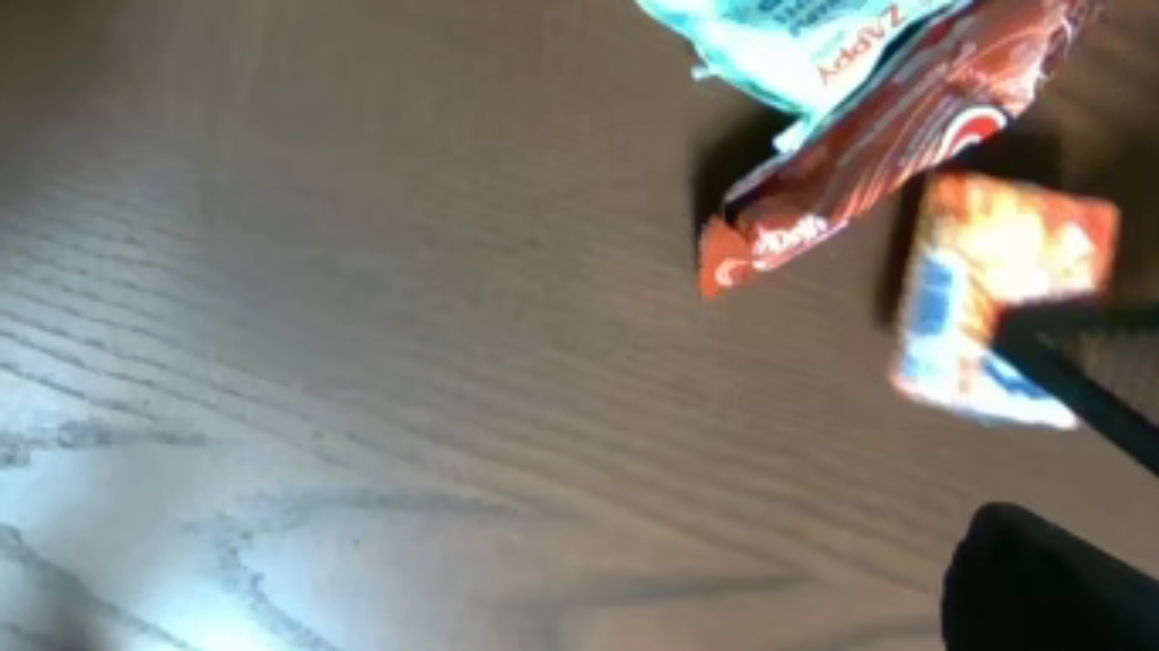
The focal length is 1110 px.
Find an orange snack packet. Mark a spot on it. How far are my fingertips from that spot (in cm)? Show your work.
Where the fingertips would meet: pixel (407, 565), depth: about 9.5 cm
Orange snack packet: pixel (1014, 242), depth: about 35.3 cm
Forward = object depth - fingertip depth = 35.3 - 9.5 = 25.8 cm
Right of the fingertips: about 19.4 cm
Down from the fingertips: about -1.2 cm
Total distance = sqrt(forward^2 + right^2 + down^2) = sqrt(25.8^2 + 19.4^2 + (-1.2)^2) = 32.3 cm
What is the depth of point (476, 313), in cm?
36.4
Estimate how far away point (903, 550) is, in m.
0.401
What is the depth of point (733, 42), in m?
0.337
